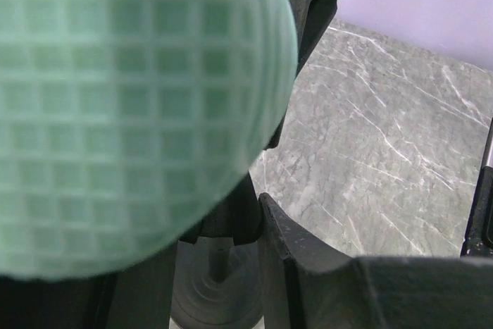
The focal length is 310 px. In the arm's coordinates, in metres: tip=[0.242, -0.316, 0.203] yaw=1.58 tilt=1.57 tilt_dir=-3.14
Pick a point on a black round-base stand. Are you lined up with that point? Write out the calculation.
Black round-base stand: pixel (216, 292)
Spot straight below the gripper: (225, 295)
Error right in the image ≈ -0.008 m
Error up in the image ≈ 0.003 m
Image right, in the arm's axes = (cos(yaw), sin(yaw)) = (cos(1.58), sin(1.58)) = (-0.009, 1.000)
Image up, in the arm's axes = (-sin(yaw), cos(yaw)) = (-1.000, -0.009)
Move = error right × image right + error up × image up = -0.008 × (-0.009, 1.000) + 0.003 × (-1.000, -0.009) = (-0.003, -0.008) m
Target = tip + move = (0.242, -0.316) + (-0.003, -0.008) = (0.239, -0.324) m
Distance to move = √((-0.003)² + (-0.008)²) = 0.009 m
Lined up (within 0.02 m)? 0.009 < 0.02, so yes
